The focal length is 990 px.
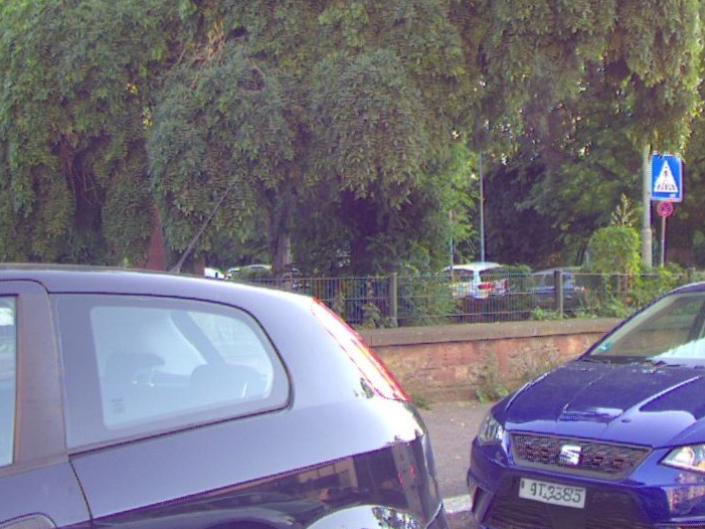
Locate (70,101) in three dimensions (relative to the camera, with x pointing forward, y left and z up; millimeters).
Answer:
(9496, 2793, 1556)

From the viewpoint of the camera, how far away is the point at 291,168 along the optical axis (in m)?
9.33

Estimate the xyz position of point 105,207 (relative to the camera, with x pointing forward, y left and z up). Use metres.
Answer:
(9.67, 2.48, 0.54)

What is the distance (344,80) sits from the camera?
29.2 ft

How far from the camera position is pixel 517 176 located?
41467mm

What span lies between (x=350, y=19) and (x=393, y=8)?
41 centimetres

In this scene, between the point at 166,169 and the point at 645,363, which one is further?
the point at 166,169

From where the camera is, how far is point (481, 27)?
973cm

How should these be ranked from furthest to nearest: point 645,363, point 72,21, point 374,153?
1. point 72,21
2. point 374,153
3. point 645,363

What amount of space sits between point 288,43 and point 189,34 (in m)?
1.16

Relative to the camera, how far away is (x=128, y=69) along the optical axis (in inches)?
381

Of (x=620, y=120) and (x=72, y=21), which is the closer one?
(x=72, y=21)

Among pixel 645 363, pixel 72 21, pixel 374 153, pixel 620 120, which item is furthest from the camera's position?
pixel 620 120

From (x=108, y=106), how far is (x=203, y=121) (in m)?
1.30

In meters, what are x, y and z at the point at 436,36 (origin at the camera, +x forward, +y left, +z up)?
(9.37, -0.77, 2.05)

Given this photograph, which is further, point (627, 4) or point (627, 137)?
point (627, 137)

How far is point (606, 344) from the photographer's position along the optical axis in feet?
19.5

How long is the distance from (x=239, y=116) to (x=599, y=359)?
14.6 ft

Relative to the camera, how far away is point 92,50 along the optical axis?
9.40 m

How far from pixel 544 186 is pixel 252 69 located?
3075cm

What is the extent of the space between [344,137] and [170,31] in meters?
2.45

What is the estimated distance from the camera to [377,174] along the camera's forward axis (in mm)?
9251

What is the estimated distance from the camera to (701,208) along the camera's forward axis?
32405 mm
